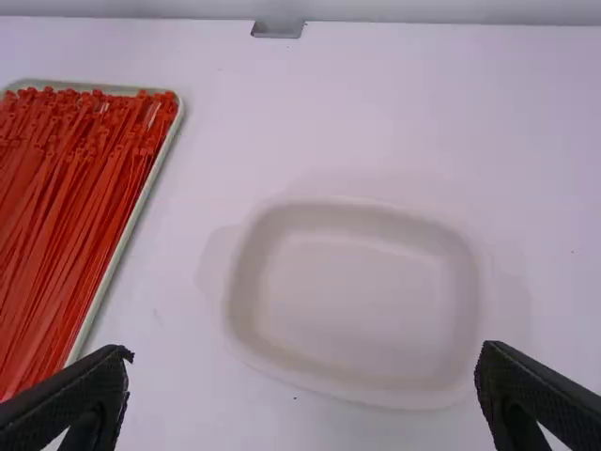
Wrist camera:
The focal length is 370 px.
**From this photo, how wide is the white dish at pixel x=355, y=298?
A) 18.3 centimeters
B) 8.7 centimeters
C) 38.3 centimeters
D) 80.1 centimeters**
A)

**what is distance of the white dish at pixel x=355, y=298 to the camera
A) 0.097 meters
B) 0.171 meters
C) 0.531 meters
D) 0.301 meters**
D)

